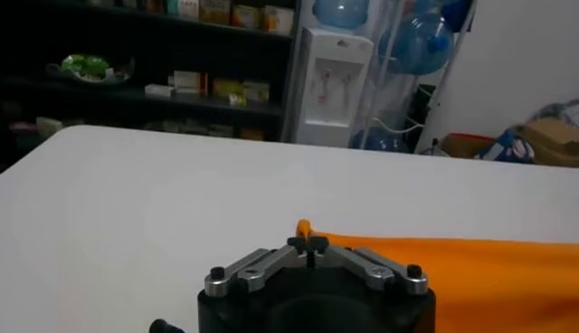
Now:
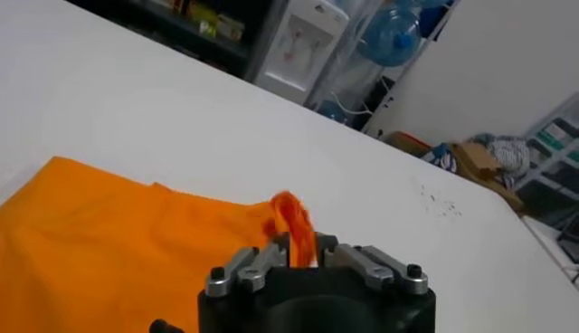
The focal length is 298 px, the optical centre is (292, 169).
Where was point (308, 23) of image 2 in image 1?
[333, 61]
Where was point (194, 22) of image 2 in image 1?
[223, 97]
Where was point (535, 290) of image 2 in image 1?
out of view
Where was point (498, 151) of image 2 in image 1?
[575, 118]
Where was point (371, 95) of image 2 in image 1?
[412, 107]
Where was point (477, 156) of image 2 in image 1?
[553, 132]
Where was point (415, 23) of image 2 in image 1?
[441, 20]
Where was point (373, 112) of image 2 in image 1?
[423, 124]
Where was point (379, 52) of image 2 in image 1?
[411, 62]
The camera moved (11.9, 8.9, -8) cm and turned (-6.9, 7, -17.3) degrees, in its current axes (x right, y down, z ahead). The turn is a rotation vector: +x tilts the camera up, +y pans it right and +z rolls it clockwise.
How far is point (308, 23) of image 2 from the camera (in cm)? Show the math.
Match in image 1: (333, 61)
Lens distortion: small
Without the rotation = (333, 61) rotated by (6.9, -7, 17.3) degrees = (335, 34)
Parallax in x = 335 - 308 = 27 px
Pixels from centre = 335 - 292 = 43 px
Depth = (focal length * move right - pixels from centre * move ahead) / parallax = (298 * 11.9 - 43 * (-8)) / 27 = (3546.2 - (-344)) / 27 = 3890.2 / 27 = 144.1 cm
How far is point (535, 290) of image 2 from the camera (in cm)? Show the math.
Match in image 1: out of view, so can't triangulate
Depth by eye: about 54.2 cm
